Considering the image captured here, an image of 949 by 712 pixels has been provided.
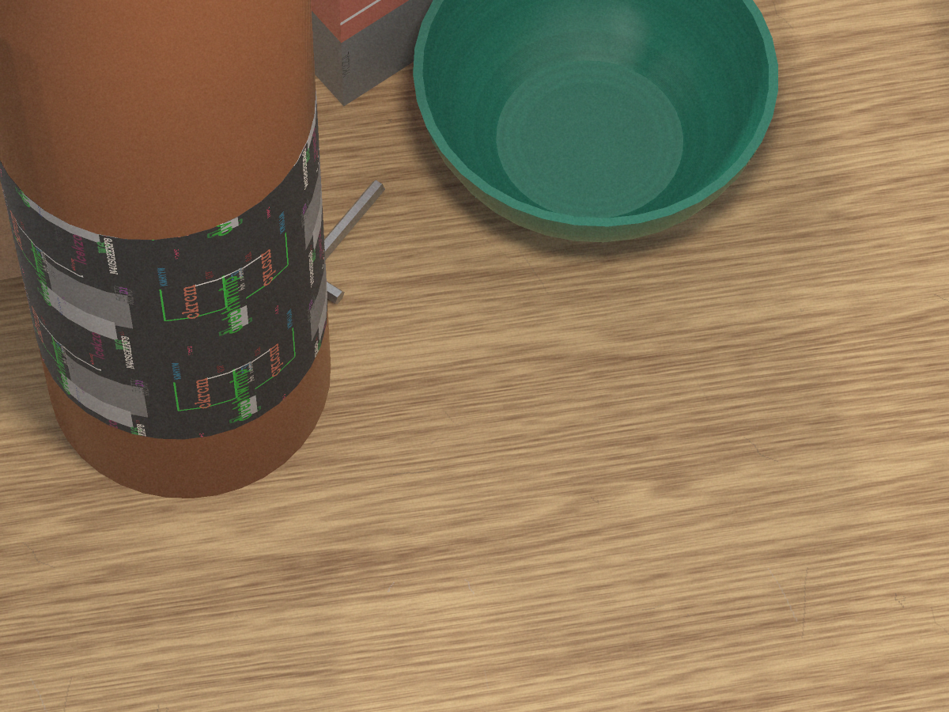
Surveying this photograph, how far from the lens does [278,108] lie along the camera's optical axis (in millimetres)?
790

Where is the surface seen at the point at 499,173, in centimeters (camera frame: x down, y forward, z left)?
(-5.9, 99.5, -0.8)

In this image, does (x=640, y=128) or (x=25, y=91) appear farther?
(x=640, y=128)

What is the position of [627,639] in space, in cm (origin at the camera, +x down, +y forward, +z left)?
(8.5, 92.6, -4.6)

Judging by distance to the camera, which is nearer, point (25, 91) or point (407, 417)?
point (25, 91)

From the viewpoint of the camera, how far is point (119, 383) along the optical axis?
0.885 meters

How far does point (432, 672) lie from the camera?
3.020ft

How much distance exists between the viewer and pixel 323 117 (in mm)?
1013

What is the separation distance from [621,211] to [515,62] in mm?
64

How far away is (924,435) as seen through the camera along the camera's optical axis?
961mm

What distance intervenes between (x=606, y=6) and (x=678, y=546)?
188mm

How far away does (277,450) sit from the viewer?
94.2 cm

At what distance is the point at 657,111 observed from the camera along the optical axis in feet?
3.316

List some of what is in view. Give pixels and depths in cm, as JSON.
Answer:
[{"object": "bowl", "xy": [595, 107], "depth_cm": 101.2}]

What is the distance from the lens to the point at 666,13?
3.310ft

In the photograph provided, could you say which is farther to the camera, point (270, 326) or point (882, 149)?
point (882, 149)

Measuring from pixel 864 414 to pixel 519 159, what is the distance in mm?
140

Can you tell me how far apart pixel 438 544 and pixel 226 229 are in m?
0.163
